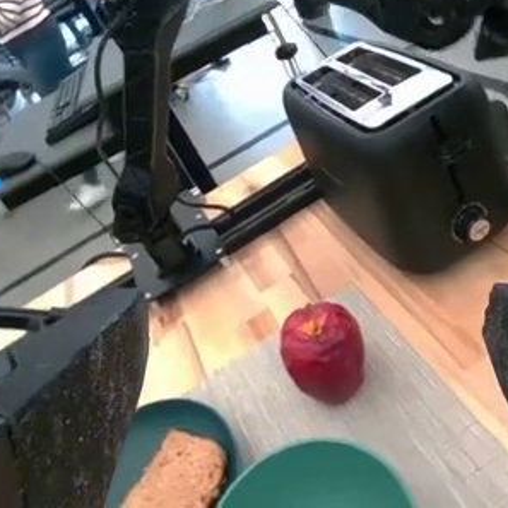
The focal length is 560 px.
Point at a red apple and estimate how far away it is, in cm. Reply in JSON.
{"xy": [318, 336], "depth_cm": 46.1}
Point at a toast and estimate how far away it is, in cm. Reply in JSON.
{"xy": [182, 481], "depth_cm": 47.9}
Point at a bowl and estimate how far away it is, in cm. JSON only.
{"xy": [322, 472], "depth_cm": 39.9}
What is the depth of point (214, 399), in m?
0.559
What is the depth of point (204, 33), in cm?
115.4
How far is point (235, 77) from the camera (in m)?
3.887
